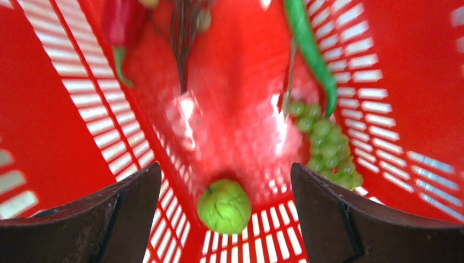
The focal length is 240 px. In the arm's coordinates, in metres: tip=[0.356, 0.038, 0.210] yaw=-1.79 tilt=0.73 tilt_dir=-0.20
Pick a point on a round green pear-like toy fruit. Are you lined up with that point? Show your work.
Round green pear-like toy fruit: at (224, 205)
Going straight down, the gripper lands at: (230, 128)
Error right in the image ≈ -0.007 m
Error up in the image ≈ -0.088 m
Image right, in the arm's axes = (cos(yaw), sin(yaw)) = (cos(-1.79), sin(-1.79)) = (-0.217, -0.976)
Image up, in the arm's axes = (-sin(yaw), cos(yaw)) = (0.976, -0.217)
Move = error right × image right + error up × image up = -0.007 × (-0.217, -0.976) + (-0.088) × (0.976, -0.217) = (-0.084, 0.026) m
Target = tip + move = (0.356, 0.038) + (-0.084, 0.026) = (0.272, 0.064) m
Distance to move = √((-0.084)² + 0.026²) = 0.088 m
Lined up (within 0.02 m)? 0.088 ≥ 0.02, so no
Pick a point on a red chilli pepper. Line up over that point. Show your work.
Red chilli pepper: at (125, 12)
Going straight down, the gripper lands at: (230, 128)
Error right in the image ≈ -0.121 m
Error up in the image ≈ 0.140 m
Image right, in the arm's axes = (cos(yaw), sin(yaw)) = (cos(-1.79), sin(-1.79)) = (-0.217, -0.976)
Image up, in the arm's axes = (-sin(yaw), cos(yaw)) = (0.976, -0.217)
Move = error right × image right + error up × image up = -0.121 × (-0.217, -0.976) + 0.140 × (0.976, -0.217) = (0.163, 0.088) m
Target = tip + move = (0.356, 0.038) + (0.163, 0.088) = (0.519, 0.126) m
Distance to move = √(0.163² + 0.088²) = 0.185 m
Already lined up (within 0.02 m)? 0.185 ≥ 0.02, so no
